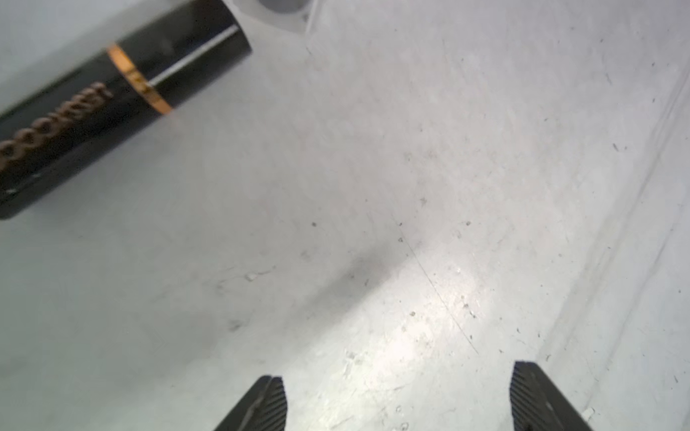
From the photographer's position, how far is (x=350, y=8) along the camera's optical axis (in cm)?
11.9

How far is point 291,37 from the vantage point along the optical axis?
11.6 centimetres

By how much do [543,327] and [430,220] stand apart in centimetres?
7.9

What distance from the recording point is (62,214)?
107mm

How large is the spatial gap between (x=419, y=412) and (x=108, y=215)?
0.133 metres

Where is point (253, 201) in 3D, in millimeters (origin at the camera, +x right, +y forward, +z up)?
(-31, 119, 5)

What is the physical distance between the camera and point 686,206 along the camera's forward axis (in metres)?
0.172

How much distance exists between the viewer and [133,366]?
0.116 metres

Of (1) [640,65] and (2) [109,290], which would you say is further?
(1) [640,65]

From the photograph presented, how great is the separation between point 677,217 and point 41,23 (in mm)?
286

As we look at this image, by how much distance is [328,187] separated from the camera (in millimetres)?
125

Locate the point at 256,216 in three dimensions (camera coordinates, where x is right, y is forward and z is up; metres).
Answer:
(-0.030, 0.120, 0.000)

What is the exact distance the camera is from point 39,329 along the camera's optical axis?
109 millimetres

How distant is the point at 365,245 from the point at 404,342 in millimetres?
42

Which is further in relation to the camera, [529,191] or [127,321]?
[529,191]

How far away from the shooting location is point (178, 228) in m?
0.115

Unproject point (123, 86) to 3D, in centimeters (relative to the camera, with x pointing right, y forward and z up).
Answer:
(-5.9, 9.6, 3.3)

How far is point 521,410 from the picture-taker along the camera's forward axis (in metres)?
0.084

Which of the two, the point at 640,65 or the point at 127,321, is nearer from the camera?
the point at 127,321

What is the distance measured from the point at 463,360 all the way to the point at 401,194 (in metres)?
0.074

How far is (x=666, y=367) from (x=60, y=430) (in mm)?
278
